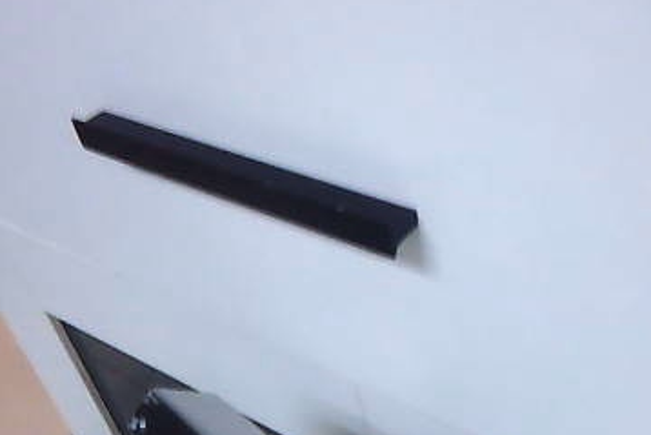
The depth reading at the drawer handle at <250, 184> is 26.8 centimeters.
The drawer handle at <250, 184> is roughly 1.6 centimeters across.
